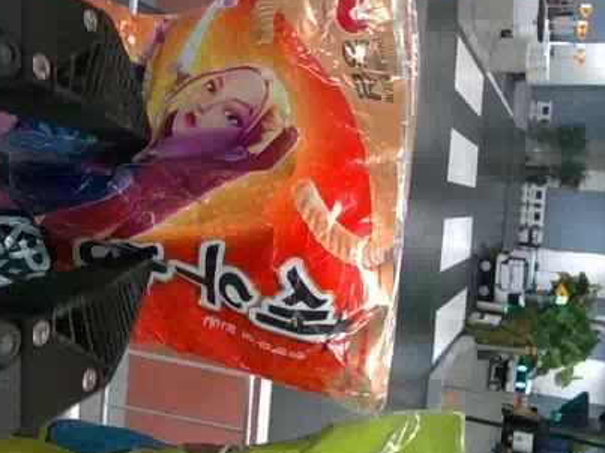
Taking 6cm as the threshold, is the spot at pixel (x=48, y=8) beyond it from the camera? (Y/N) Y
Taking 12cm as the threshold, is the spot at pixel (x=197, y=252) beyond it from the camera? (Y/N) Y
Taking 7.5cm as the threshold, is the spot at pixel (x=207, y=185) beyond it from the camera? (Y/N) Y
